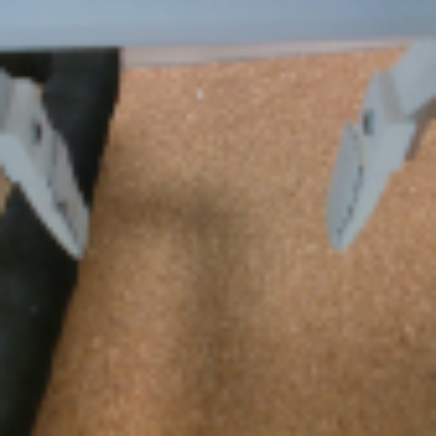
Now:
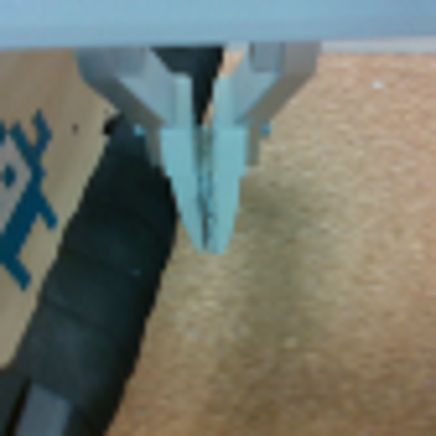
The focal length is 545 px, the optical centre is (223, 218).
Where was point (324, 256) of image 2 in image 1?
[139, 258]
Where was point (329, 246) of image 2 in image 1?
[145, 248]
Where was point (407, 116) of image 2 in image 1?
[223, 121]
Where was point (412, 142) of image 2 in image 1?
[225, 145]
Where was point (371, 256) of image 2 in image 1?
[179, 253]
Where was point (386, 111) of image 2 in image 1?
[206, 118]
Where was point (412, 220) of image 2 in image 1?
[217, 217]
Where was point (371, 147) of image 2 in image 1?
[189, 153]
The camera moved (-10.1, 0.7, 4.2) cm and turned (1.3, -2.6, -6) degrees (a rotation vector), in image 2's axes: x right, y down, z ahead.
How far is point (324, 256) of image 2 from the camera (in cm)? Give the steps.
Same point in image 1: (139, 258)
Lens distortion: small
With the camera's turn undone = (139, 258) rotated by (-1.3, 2.6, 6) degrees = (160, 262)
Disparity in x = 160 − 324 = -164 px
Pixels from centre = 160 − 223 = -63 px
Depth = (focal length × move right − pixels from centre × move ahead) / disparity = (545 × (-10.1) − (-63) × 4.2) / (-164) = (-5504.5 − (-264.6)) / (-164) = -5239.9 / (-164) = 32.0 cm
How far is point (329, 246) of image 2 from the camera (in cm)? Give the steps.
Same point in image 1: (145, 248)
Lens distortion: small
With the camera's turn undone = (145, 248) rotated by (-1.3, 2.6, 6) degrees = (167, 253)
Disparity in x = 167 − 329 = -162 px
Pixels from centre = 167 − 223 = -56 px
Depth = (focal length × move right − pixels from centre × move ahead) / disparity = (545 × (-10.1) − (-56) × 4.2) / (-162) = (-5504.5 − (-235.2)) / (-162) = -5269.3 / (-162) = 32.5 cm
